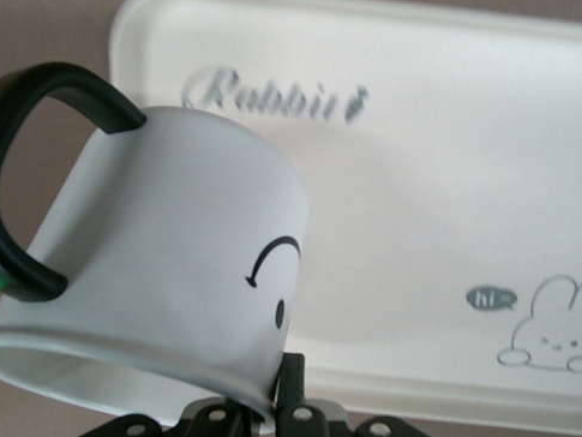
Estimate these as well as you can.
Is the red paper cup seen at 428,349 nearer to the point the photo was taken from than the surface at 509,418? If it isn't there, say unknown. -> unknown
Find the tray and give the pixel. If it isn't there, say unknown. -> 489,167
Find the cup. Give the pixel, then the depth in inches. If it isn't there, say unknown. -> 166,252, 4.8 in
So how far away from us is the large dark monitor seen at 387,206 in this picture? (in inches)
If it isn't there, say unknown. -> unknown
